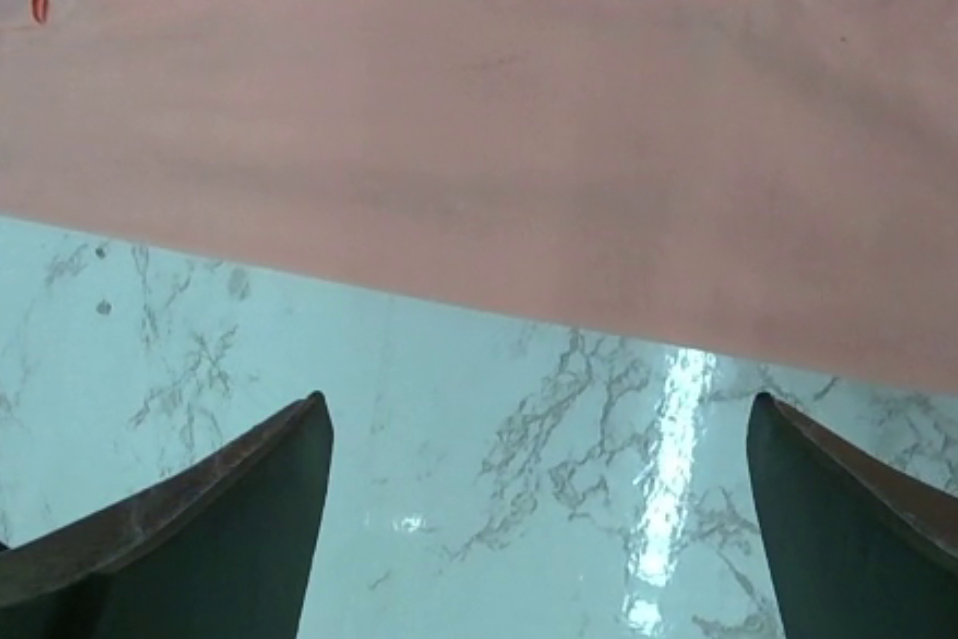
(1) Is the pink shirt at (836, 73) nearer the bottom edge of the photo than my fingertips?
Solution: No.
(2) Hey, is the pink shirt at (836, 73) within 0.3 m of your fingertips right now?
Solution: Yes.
